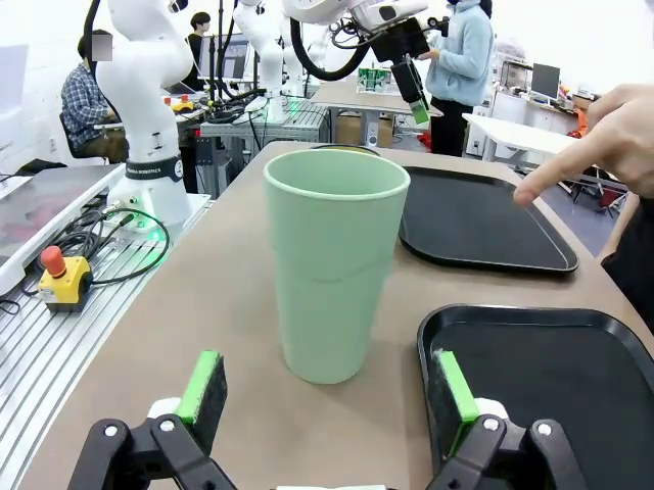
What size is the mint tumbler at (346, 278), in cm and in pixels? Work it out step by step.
True span ≈ 16.6 cm
Edges: (334, 150), (356, 372)
Span in the image = √((356 − 334)² + (372 − 150)²) = 223 px
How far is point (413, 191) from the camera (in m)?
0.616
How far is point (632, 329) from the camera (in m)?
0.328
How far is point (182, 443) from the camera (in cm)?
7.8
